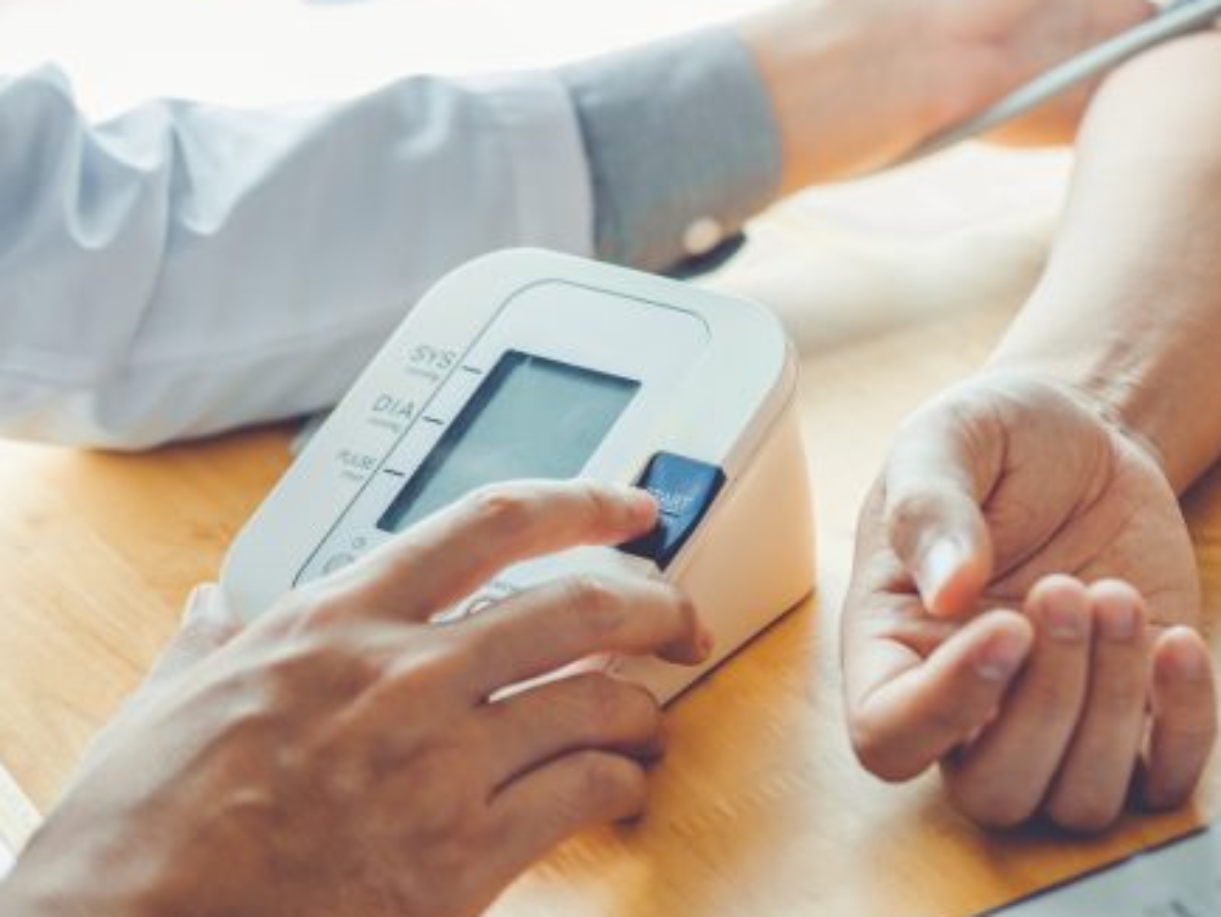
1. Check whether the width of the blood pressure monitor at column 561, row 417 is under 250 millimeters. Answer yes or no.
yes
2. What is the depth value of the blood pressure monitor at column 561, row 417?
750 millimeters
